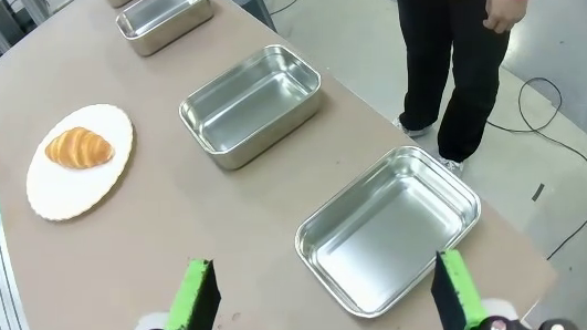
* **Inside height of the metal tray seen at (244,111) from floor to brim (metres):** 0.051
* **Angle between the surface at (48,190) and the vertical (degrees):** 81
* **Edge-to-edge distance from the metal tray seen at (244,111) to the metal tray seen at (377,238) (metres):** 0.127
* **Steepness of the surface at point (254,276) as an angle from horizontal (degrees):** 0
